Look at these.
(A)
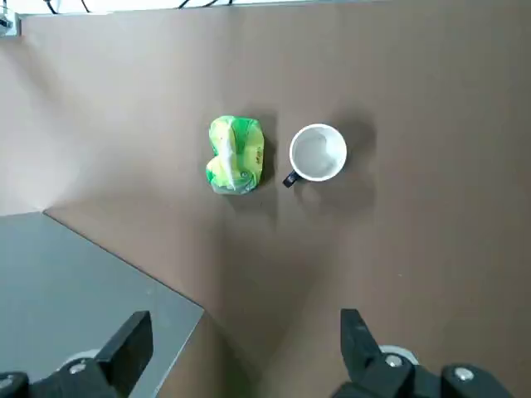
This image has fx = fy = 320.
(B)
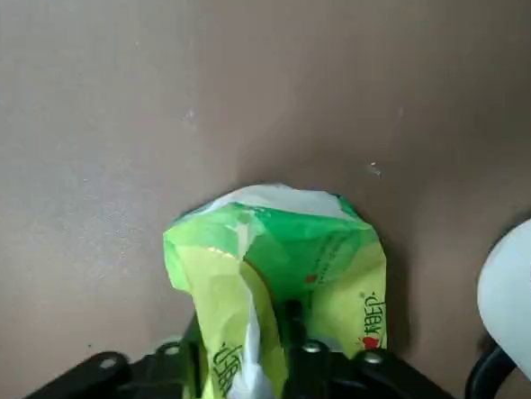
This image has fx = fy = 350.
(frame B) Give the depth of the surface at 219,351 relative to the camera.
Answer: About 11.5 centimeters.
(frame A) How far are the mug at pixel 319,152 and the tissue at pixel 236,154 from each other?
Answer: About 16.0 centimeters.
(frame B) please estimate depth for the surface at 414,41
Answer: About 15.9 centimeters.
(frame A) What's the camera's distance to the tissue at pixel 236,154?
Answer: About 58.2 centimeters.
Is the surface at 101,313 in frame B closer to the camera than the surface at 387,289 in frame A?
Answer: Yep.
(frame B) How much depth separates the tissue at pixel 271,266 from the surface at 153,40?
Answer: About 3.8 centimeters.
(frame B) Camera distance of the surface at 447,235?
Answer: About 18.0 centimeters.
